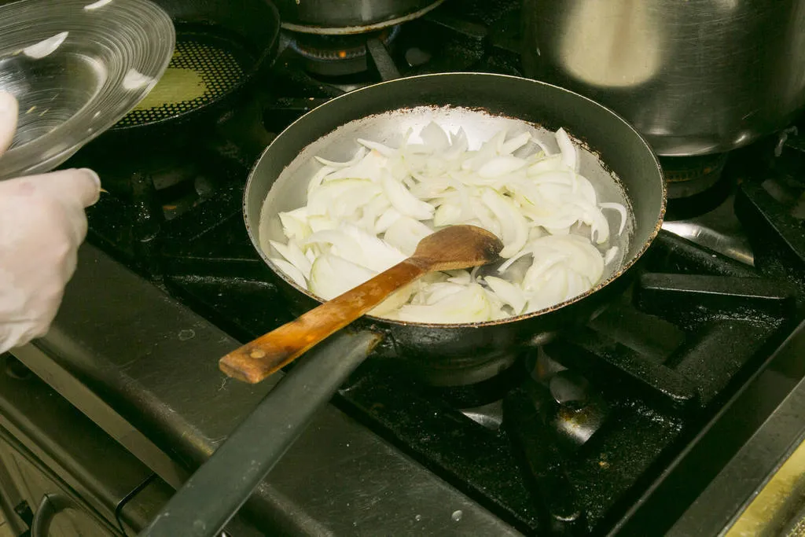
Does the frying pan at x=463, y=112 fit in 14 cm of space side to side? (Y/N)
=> N
